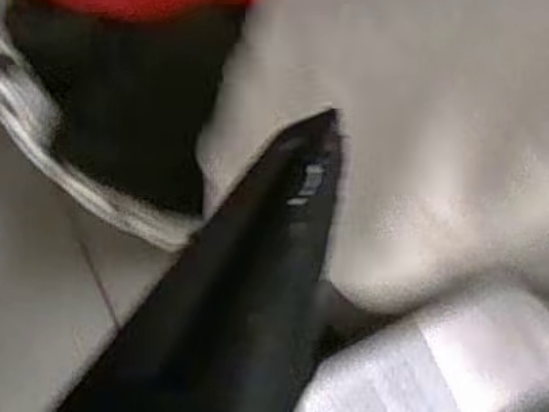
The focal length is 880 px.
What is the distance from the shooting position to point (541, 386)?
0.597m

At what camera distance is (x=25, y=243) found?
2.592 feet

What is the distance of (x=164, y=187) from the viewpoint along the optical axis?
1.674 feet

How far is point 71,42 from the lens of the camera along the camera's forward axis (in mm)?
521

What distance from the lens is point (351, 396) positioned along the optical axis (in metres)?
0.577

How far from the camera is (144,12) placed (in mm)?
515
